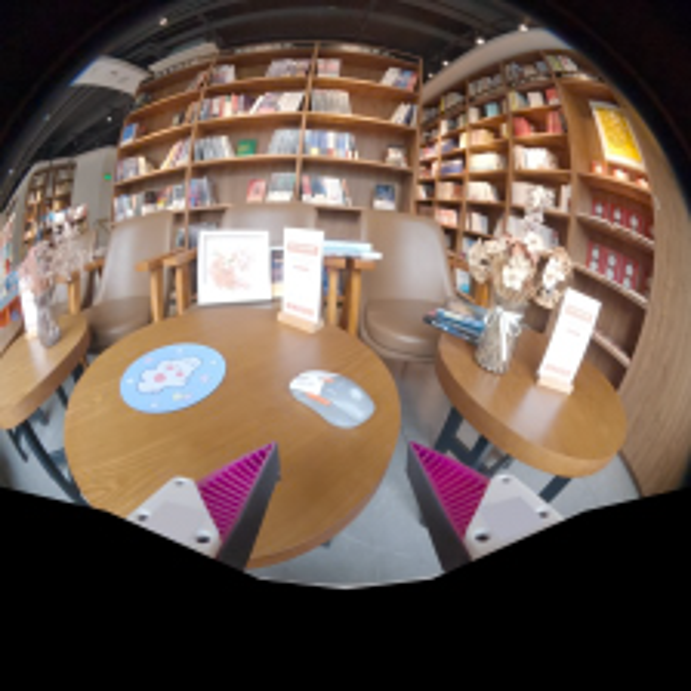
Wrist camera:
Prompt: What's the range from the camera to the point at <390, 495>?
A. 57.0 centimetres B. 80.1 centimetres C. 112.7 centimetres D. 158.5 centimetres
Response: B. 80.1 centimetres

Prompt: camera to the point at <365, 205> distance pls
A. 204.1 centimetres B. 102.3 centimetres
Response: A. 204.1 centimetres

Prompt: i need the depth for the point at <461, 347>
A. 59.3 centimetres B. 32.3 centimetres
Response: A. 59.3 centimetres

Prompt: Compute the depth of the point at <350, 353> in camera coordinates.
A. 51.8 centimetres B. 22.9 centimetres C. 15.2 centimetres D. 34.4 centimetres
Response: A. 51.8 centimetres

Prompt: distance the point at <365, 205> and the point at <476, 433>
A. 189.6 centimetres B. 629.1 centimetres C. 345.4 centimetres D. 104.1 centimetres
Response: A. 189.6 centimetres

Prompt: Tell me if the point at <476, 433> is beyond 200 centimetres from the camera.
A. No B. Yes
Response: A. No

